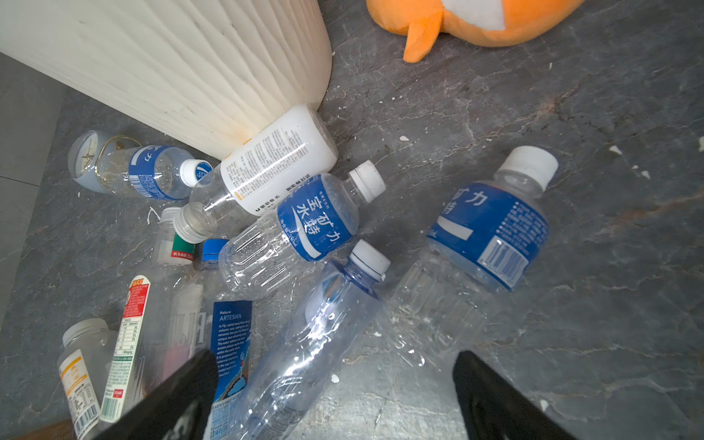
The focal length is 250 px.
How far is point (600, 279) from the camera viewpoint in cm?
17.7

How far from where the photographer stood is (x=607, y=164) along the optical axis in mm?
190

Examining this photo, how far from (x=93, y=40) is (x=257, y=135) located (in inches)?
4.50

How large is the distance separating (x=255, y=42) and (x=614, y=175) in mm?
292

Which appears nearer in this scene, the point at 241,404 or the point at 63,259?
the point at 241,404

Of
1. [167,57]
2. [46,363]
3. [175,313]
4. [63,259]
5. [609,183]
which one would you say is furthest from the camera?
[63,259]

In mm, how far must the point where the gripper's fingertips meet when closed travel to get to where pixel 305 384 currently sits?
118

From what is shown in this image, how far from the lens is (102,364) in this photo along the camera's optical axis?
0.930 ft

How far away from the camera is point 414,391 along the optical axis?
0.665 feet

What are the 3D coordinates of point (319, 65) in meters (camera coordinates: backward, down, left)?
(-0.269, -0.158, 0.018)

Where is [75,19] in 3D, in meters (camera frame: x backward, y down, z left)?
(-0.133, -0.102, 0.140)

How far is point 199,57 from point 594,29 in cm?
32.4

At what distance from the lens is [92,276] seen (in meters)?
0.381

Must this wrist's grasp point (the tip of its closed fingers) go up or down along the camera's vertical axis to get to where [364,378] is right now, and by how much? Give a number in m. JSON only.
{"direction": "down", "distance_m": 0.081}

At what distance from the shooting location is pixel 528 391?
17.8 cm

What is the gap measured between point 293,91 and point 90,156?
34.6 cm

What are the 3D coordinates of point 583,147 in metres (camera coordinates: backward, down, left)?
(-0.197, -0.055, -0.198)

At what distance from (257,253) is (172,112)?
0.133 m

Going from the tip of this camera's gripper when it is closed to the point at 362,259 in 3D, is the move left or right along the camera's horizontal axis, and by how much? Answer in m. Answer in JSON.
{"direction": "right", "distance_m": 0.022}

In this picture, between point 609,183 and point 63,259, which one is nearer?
point 609,183

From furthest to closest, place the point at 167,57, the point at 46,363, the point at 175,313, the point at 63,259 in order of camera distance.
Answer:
the point at 63,259 > the point at 46,363 > the point at 175,313 > the point at 167,57

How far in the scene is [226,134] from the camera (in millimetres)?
247

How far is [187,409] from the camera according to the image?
0.076m

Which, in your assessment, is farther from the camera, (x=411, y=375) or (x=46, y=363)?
(x=46, y=363)

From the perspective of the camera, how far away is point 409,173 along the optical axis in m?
0.241

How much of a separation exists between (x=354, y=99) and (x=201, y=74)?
0.156m

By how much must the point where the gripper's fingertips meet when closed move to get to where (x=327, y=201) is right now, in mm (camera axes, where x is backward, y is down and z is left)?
(-103, -65, 6)
